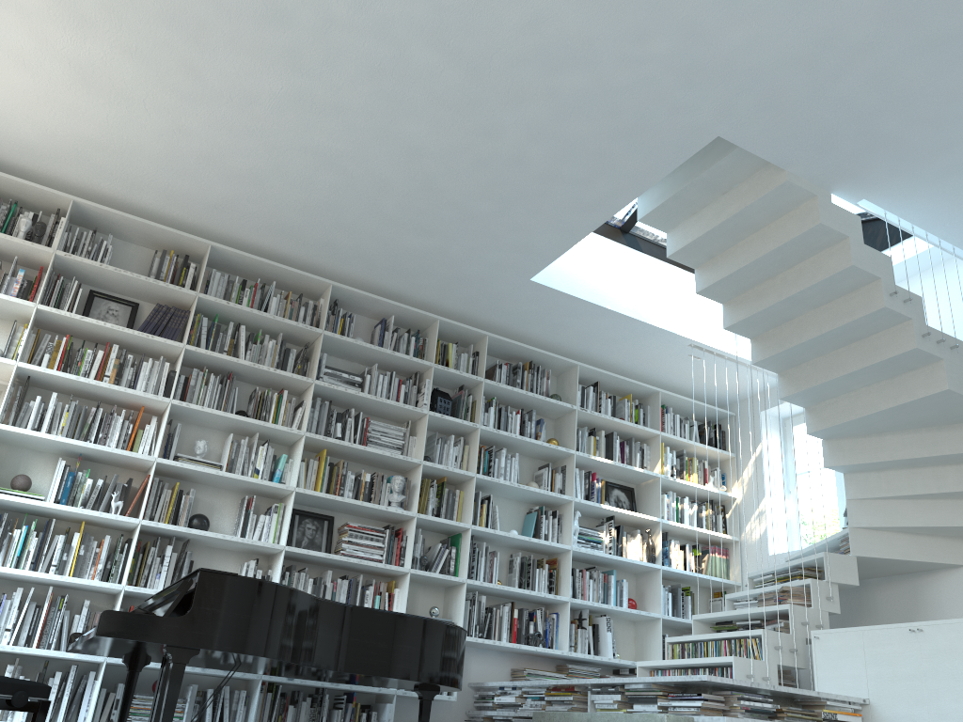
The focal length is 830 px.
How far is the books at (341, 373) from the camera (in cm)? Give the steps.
Edges: (324, 370), (363, 379)
Actual span ≈ 28.2 cm
Apparent span = √((363 - 324)² + (379 - 370)²) = 40 px
Distance = focal length · actual span / apparent span = 830 · 28.2 / 40 = 585.1 cm
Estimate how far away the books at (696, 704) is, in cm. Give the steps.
Edges: (667, 702), (724, 705)
Actual span ≈ 27.7 cm
Apparent span = √((724 - 667)² + (705 - 702)²) = 57 px
Distance = focal length · actual span / apparent span = 830 · 27.7 / 57 = 403.4 cm
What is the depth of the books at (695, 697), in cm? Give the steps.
Edges: (667, 696), (724, 698)
Actual span ≈ 27.2 cm
Apparent span = √((724 - 667)² + (698 - 696)²) = 57 px
Distance = focal length · actual span / apparent span = 830 · 27.2 / 57 = 396.1 cm
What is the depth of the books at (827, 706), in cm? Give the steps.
Edges: (801, 704), (861, 708)
Actual span ≈ 31.1 cm
Apparent span = √((861 - 801)² + (708 - 704)²) = 60 px
Distance = focal length · actual span / apparent span = 830 · 31.1 / 60 = 430.2 cm
